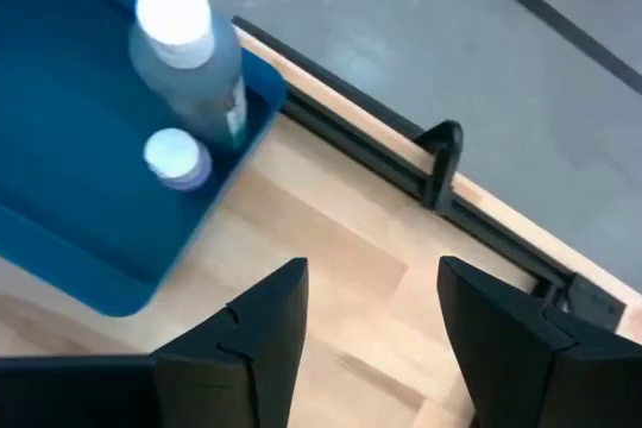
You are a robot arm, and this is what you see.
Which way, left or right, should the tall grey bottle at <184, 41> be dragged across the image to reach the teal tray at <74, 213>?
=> left
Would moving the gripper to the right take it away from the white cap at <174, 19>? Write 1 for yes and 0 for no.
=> 1
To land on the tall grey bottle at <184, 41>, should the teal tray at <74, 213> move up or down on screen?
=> up
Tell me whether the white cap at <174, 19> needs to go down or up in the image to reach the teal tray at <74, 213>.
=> down
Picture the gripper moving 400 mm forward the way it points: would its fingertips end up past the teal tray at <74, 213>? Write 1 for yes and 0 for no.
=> 1
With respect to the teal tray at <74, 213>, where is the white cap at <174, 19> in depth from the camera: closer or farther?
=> closer
